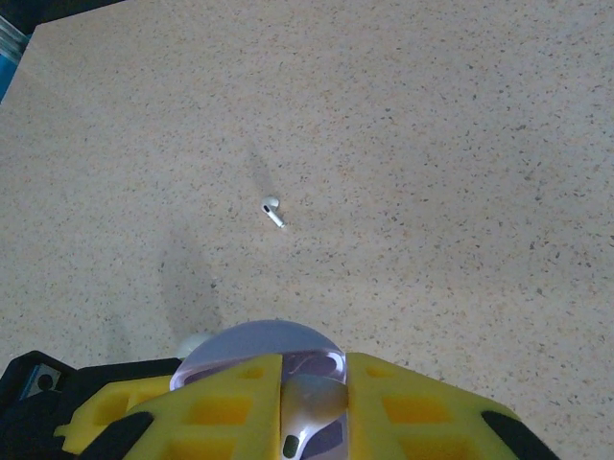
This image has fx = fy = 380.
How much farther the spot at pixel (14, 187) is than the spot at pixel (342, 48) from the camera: 11 cm.
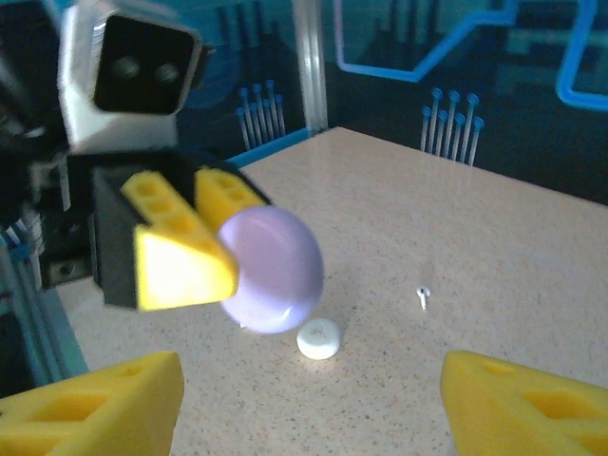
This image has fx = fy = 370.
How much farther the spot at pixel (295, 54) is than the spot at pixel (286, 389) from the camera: 52 cm.
